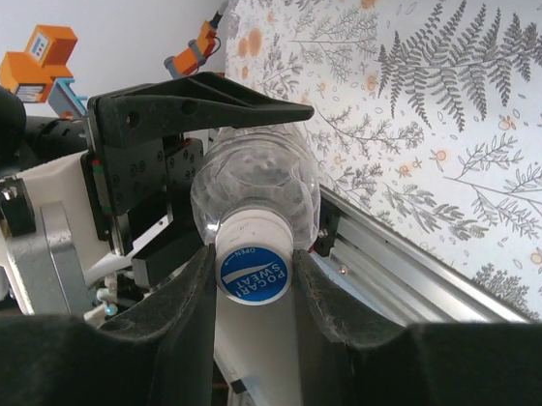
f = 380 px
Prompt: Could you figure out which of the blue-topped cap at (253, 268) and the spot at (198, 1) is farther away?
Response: spot at (198, 1)

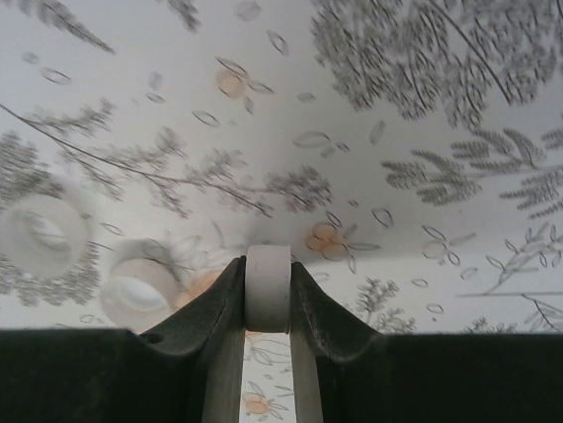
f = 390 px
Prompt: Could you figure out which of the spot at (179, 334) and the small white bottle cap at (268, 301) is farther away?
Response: small white bottle cap at (268, 301)

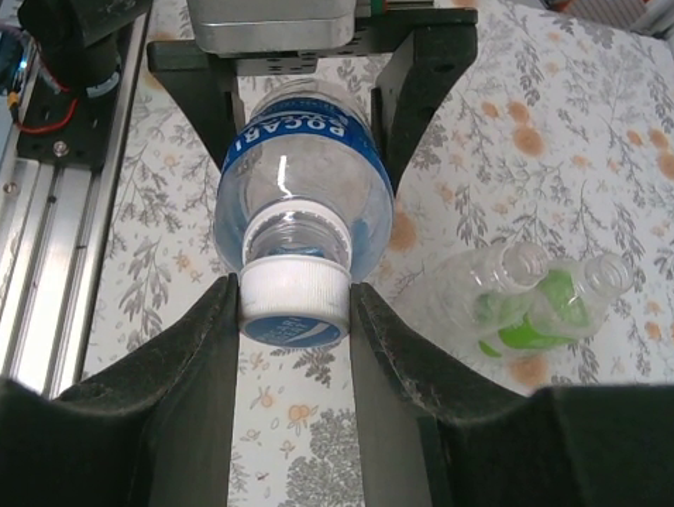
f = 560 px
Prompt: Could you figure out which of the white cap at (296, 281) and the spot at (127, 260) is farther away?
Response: spot at (127, 260)

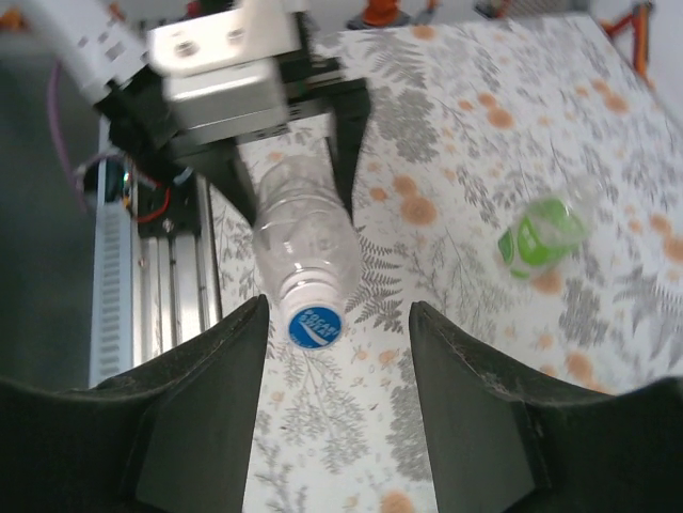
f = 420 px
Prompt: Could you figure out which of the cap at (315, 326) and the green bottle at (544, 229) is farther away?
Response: green bottle

